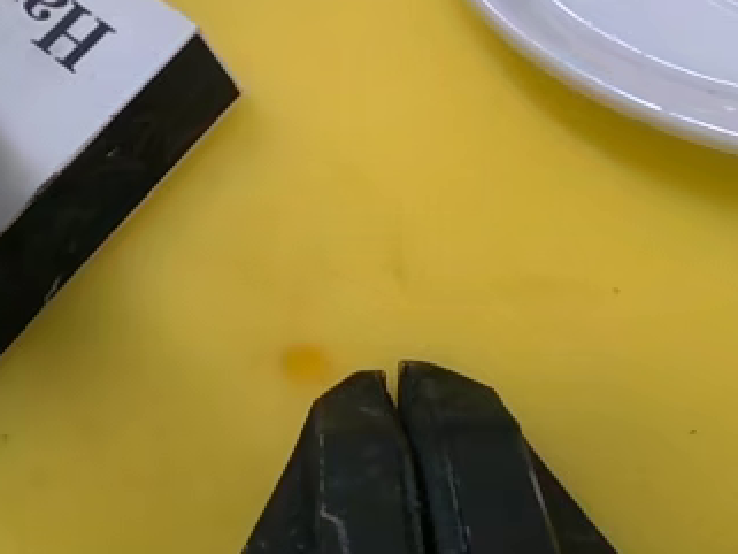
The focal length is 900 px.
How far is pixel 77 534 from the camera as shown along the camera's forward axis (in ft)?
0.30

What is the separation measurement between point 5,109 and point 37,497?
0.05m

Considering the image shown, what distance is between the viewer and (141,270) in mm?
109

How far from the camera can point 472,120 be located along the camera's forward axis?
0.386 feet

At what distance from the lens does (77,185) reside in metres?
0.11

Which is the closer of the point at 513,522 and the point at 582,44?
the point at 513,522

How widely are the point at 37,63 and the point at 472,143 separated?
0.06m

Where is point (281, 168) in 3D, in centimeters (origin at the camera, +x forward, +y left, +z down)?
(11.5, 1.1, -1.4)

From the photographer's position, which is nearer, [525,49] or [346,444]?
[346,444]

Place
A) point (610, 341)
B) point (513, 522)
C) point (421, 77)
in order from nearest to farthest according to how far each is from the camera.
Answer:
point (513, 522) < point (610, 341) < point (421, 77)

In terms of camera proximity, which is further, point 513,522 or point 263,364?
point 263,364

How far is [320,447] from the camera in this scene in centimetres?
8.0

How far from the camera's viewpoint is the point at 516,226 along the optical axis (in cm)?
10.9

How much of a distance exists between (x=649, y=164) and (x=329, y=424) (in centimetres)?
5.5

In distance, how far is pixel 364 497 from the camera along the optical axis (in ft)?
0.23

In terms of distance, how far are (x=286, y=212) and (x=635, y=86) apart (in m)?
0.04

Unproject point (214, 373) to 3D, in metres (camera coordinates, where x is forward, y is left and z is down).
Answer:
(0.101, 0.018, 0.011)

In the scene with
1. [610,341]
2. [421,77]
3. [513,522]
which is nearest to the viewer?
[513,522]

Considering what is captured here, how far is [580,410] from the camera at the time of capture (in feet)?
0.31

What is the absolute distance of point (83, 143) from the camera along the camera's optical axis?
4.15 inches

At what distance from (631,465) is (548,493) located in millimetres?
18

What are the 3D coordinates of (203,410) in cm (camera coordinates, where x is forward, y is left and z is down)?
(9.8, 1.8, 1.5)
